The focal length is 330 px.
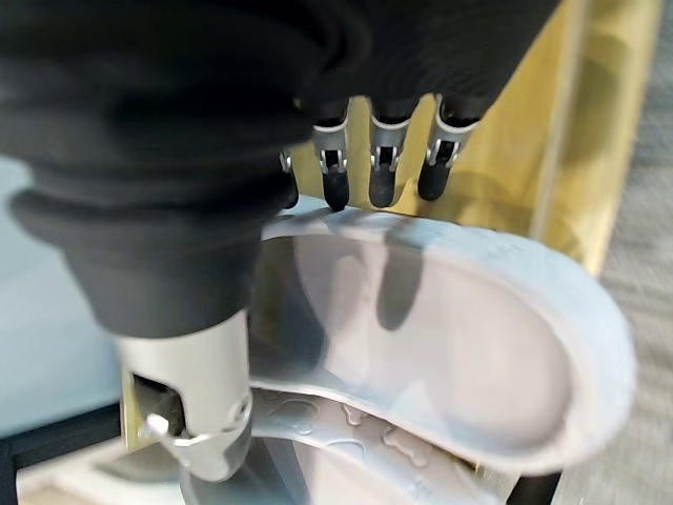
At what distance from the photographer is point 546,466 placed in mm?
115

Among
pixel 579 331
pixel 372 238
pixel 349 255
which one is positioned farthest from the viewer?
pixel 349 255

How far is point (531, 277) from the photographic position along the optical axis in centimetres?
9.7

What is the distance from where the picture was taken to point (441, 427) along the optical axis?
13.9 centimetres

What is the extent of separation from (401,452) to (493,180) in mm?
136

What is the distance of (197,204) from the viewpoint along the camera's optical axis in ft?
0.164

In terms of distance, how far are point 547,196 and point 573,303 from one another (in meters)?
0.073

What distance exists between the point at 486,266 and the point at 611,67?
10.2 cm

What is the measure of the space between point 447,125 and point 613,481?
0.674 meters

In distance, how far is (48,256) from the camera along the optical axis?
184 mm

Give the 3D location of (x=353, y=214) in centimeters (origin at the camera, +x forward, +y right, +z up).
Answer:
(12.6, 1.3, 2.1)

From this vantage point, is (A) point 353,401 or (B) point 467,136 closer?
(B) point 467,136

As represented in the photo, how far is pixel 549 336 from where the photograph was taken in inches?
3.98

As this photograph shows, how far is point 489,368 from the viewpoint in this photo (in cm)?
12.4

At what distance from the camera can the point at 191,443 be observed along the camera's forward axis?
0.070 m

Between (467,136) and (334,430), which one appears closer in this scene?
(467,136)

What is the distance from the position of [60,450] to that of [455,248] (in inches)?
9.46

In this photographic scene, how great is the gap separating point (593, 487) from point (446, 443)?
59.2 centimetres

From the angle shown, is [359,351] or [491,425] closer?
[491,425]

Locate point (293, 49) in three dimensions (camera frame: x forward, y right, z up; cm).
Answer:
(4.1, -0.3, 2.7)

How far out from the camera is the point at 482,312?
0.115m

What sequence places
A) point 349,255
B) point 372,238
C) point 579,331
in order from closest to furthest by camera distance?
1. point 579,331
2. point 372,238
3. point 349,255

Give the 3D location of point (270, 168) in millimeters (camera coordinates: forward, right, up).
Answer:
(57, -9, 17)
